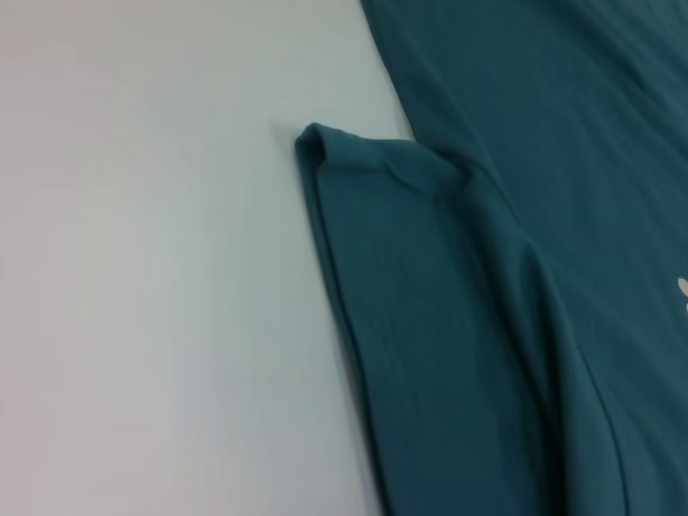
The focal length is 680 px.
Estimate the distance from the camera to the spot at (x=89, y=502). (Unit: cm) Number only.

16.0

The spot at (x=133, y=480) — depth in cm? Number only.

16.8

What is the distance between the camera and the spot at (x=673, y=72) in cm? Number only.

55.8

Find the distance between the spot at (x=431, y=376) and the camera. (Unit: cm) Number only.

23.7

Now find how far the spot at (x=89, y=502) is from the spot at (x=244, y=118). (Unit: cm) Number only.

15.3

